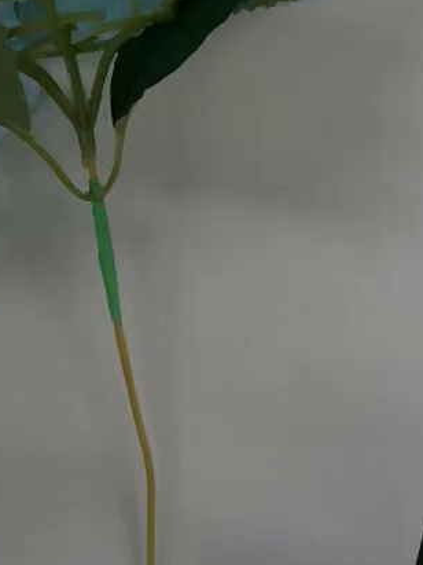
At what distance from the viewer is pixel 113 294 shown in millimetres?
188

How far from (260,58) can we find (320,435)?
0.443ft

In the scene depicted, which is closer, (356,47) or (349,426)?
(356,47)

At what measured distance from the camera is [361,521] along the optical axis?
211 mm

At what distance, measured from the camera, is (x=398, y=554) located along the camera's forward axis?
0.215 m

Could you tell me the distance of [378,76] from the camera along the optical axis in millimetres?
181

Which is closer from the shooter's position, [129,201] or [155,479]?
[129,201]

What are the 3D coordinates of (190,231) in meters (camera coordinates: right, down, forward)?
(-0.008, -0.018, 0.188)

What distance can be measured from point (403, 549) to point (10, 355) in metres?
0.167

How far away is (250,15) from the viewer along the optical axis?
175 millimetres

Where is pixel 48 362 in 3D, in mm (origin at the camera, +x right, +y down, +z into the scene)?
(-60, 29, 194)

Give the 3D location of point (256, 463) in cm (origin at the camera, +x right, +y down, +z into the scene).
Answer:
(1.6, 6.8, 20.5)

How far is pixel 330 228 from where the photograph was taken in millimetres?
189

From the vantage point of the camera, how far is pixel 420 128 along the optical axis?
7.26 inches

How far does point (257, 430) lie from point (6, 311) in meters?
0.102

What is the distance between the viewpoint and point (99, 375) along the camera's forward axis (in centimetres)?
19.6

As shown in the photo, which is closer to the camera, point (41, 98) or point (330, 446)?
point (41, 98)

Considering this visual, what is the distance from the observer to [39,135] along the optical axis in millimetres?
179

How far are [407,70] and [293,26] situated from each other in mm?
40

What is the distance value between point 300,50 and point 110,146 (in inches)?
2.76
